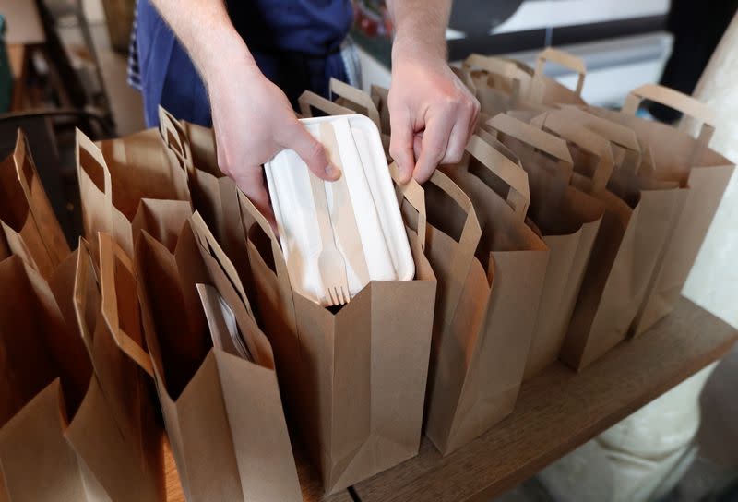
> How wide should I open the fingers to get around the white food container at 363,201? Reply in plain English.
The width across the white food container at 363,201 works out to 12.6cm.
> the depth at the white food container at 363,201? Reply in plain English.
Relative to the camera, the white food container at 363,201 sits at a depth of 72.9cm.
